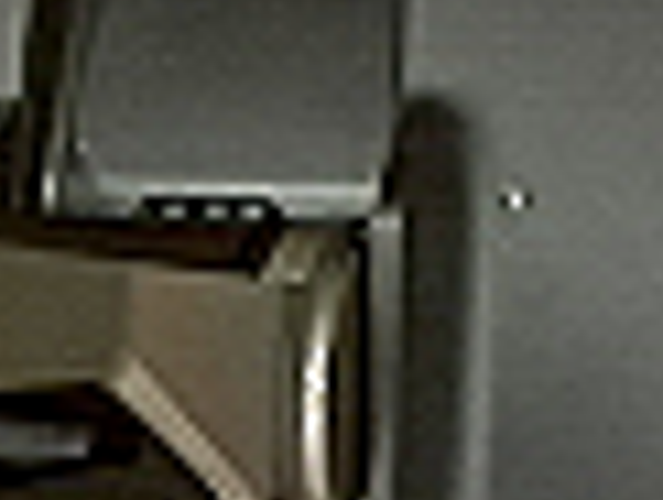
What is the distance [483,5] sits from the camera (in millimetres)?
392

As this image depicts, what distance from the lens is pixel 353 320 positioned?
0.345 m

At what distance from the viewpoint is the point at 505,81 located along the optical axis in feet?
1.269

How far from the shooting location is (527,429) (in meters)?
0.373

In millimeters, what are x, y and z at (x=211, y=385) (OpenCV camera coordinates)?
(-34, 39, 285)

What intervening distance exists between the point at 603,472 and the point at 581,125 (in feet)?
0.429

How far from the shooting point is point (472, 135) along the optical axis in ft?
1.268

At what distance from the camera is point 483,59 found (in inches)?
15.35

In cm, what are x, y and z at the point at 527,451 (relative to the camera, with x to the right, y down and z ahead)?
(7.3, 7.5, 37.3)

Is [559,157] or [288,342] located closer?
[288,342]

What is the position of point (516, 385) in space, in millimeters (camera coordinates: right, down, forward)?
(69, 51, 375)

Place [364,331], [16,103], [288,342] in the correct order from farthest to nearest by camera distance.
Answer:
[16,103] → [364,331] → [288,342]

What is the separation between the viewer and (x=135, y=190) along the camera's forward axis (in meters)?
0.468

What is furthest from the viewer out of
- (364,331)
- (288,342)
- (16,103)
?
(16,103)

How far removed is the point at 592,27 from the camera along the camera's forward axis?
382 mm

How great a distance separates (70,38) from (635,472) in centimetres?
32.9

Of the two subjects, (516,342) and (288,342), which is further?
(516,342)

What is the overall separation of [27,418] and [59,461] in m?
0.017

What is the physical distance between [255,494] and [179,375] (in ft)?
0.194

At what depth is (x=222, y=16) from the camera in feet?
1.527

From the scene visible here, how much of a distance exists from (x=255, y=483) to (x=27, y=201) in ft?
0.731
